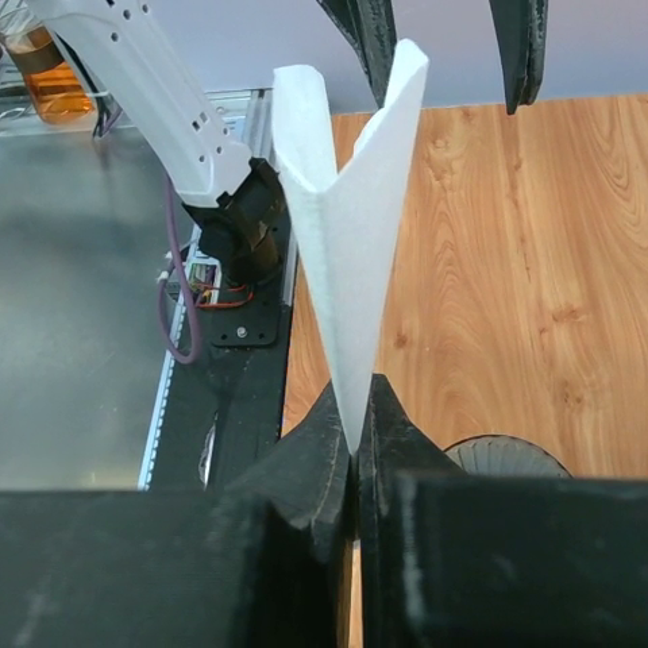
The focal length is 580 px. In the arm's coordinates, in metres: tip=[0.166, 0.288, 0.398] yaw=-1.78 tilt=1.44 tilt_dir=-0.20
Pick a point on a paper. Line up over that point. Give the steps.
Paper: pixel (327, 222)
Spot straight below the gripper: (335, 390)
Gap right in the picture ≈ 0.006 m
Gap up in the picture ≈ -0.006 m (as if seen from straight overhead; perspective puts the point's pixel above the landing spot)
Picture right, in the arm's axes = (cos(yaw), sin(yaw)) = (cos(-1.78), sin(-1.78)) = (-0.208, -0.978)
Picture up, in the arm's axes = (-sin(yaw), cos(yaw)) = (0.978, -0.208)
Move = gap right · picture right + gap up · picture up = 0.006 · (-0.208, -0.978) + (-0.006) · (0.978, -0.208) = (-0.007, -0.005) m
Goal = tip + move = (0.166, 0.288) + (-0.007, -0.005) = (0.159, 0.283) m
Length of the move = √((-0.007)² + (-0.005)²) = 0.009 m
Lined up to begin with (within 0.02 m)? 0.009 < 0.02, so yes
